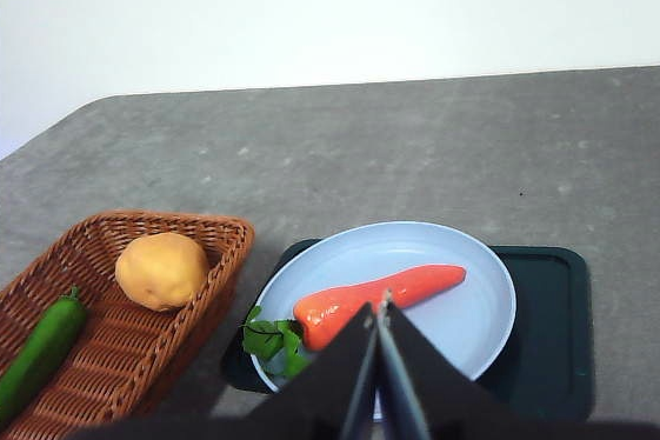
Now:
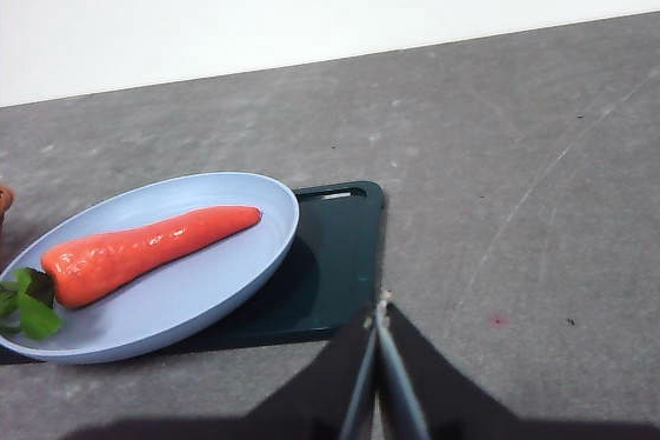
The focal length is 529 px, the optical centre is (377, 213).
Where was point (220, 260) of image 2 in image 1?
[434, 320]
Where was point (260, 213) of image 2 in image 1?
[465, 272]
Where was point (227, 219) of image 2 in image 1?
[440, 279]
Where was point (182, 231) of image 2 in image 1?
[405, 290]
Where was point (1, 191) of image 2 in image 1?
[245, 227]
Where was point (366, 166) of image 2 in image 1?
[560, 225]
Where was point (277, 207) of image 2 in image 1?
[482, 270]
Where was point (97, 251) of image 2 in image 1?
[338, 306]
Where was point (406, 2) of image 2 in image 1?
[594, 24]
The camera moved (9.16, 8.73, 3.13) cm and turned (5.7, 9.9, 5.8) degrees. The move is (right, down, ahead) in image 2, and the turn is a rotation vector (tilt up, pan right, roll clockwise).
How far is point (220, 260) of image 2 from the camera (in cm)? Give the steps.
In image 1: (434, 320)
Lens distortion: small
With the camera's turn undone = (434, 320) rotated by (-5.7, -9.9, -5.8) degrees = (356, 374)
Shift in x = 356 − 220 = 136 px
Pixels from centre = 356 − 377 = -21 px
Depth = (focal length × move right − pixels from centre × move ahead) / shift = (529 × 9.16 − (-21) × 3.13) / 136 = (4845.64 − (-65.73)) / 136 = 4911.37 / 136 = 36.1 cm
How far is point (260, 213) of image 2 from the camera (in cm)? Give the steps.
In image 1: (465, 272)
Lens distortion: small
With the camera's turn undone = (465, 272) rotated by (-5.7, -9.9, -5.8) degrees = (382, 320)
Shift in x = 382 − 260 = 122 px
Pixels from centre = 382 − 377 = 5 px
Depth = (focal length × move right − pixels from centre × move ahead) / shift = (529 × 9.16 − 5 × 3.13) / 122 = (4845.64 − 15.65) / 122 = 4829.99 / 122 = 39.6 cm
